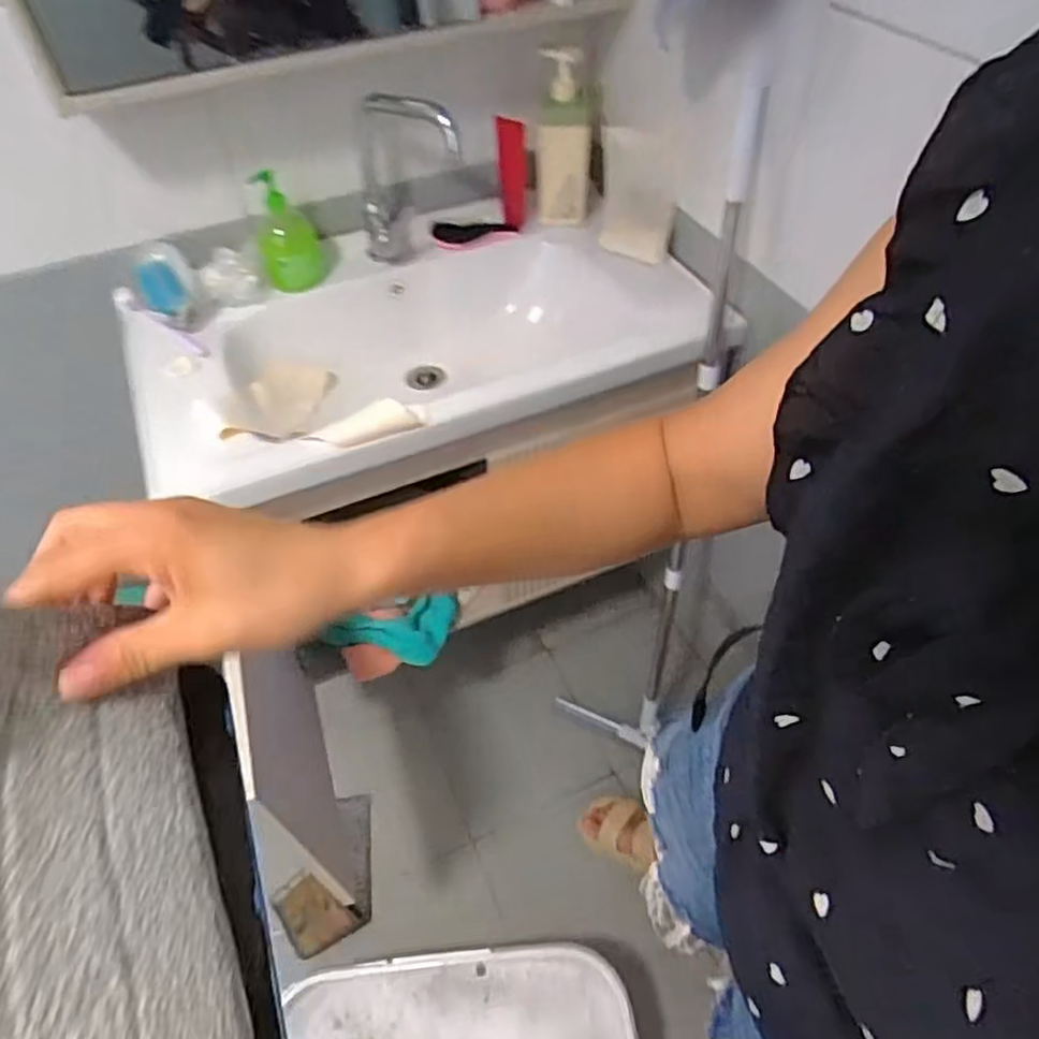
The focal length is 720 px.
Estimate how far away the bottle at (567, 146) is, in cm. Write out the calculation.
Edges: (568, 46), (558, 225)
Physical span ≈ 26.7 cm
Span in pixels = √((568 − 558)² + (225 − 46)²) = 179 px
Distance from the camera = focal length × physical span / span in pixels = 720 × 26.7 / 179 = 107.4 cm
